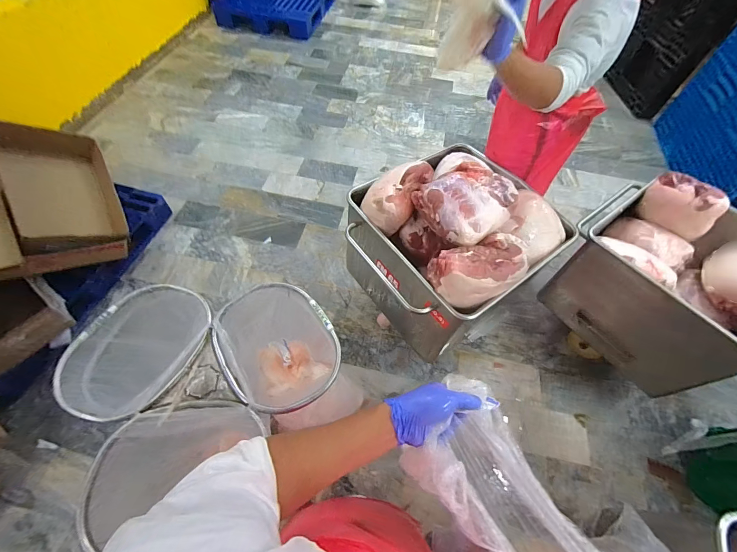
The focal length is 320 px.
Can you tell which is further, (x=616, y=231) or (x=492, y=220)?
(x=616, y=231)

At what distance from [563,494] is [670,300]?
2.960ft

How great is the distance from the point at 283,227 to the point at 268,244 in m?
0.16

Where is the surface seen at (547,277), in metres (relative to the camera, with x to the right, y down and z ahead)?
(0.859, 0.008, 1.554)

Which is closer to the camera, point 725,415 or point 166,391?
point 166,391

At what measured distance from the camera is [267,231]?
2069 millimetres

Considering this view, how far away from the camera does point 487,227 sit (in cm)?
105.6

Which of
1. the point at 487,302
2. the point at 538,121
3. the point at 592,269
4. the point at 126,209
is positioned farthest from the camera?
the point at 126,209

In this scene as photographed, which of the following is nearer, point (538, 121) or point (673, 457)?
point (538, 121)

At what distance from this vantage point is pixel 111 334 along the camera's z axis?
93.3cm

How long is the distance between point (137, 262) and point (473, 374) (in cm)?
228.4

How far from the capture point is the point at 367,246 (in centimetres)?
126.2

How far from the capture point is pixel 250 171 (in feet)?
7.45

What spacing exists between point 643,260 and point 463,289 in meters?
0.80

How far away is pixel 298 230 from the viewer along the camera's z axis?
2082 mm

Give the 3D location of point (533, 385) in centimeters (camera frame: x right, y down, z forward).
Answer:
(82.2, 54.3, 160.7)

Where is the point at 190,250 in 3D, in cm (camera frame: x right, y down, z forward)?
(-104.2, -15.2, 188.9)

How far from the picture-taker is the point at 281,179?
2.25 m

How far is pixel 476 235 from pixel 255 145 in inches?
82.27

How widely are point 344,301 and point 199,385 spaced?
1.07m

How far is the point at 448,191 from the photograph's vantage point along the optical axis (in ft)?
3.43

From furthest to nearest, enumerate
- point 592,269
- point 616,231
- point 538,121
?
point 616,231 → point 592,269 → point 538,121

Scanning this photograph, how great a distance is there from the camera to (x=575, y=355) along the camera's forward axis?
65.71 inches
